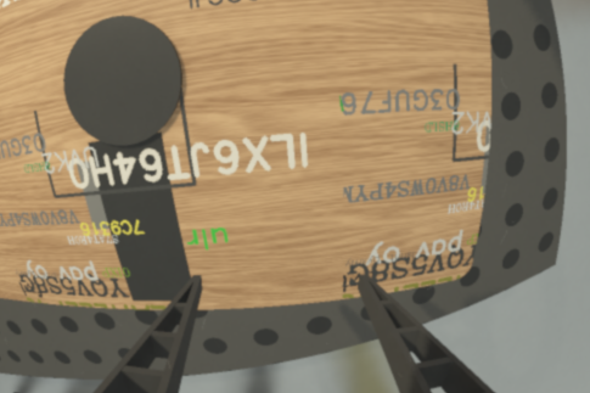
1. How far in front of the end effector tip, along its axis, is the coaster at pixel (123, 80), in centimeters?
The coaster at pixel (123, 80) is 10.6 centimeters ahead.
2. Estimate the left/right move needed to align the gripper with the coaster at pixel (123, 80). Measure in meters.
Probably 0.100 meters to the left.
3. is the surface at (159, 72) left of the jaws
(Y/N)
Y
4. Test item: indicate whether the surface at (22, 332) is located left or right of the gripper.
For the surface at (22, 332), it's left.
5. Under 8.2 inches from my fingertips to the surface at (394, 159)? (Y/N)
Y
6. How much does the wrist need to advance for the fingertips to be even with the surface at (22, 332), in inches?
Roughly 5.1 inches.
